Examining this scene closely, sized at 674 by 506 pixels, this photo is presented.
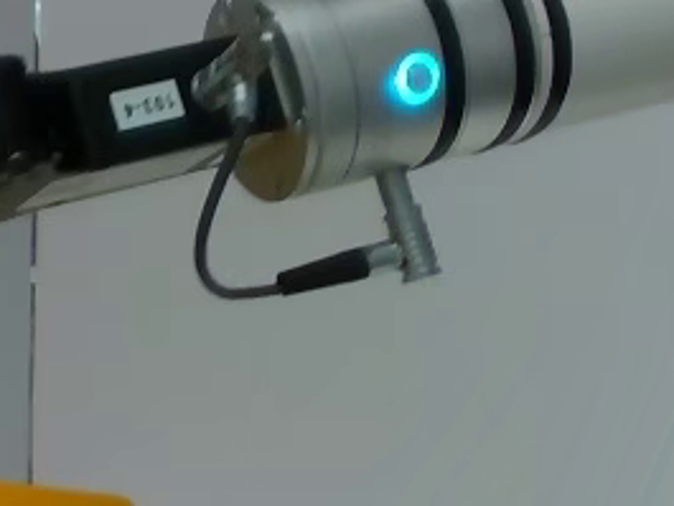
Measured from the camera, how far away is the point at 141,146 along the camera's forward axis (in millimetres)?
395

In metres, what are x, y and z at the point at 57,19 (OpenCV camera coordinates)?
(-0.154, -0.129, 0.849)

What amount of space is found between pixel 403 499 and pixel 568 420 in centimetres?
9.7

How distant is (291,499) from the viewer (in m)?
0.84

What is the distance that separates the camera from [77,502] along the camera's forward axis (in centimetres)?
50.9

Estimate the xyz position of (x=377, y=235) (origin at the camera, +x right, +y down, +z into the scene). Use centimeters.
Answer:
(2.1, -0.9, 82.6)

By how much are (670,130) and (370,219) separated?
156 mm

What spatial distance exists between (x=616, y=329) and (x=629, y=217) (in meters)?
0.06

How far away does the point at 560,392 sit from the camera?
32.14 inches

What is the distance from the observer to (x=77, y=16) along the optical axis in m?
0.85

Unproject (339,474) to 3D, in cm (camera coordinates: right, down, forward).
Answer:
(0.2, 12.0, 83.8)

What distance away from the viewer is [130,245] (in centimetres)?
85.0

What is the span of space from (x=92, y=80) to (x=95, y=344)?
0.48m

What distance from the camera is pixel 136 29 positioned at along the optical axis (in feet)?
2.76

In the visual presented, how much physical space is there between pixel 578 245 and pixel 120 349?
25.4cm

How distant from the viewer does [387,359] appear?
83.0cm

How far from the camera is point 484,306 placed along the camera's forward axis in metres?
0.82
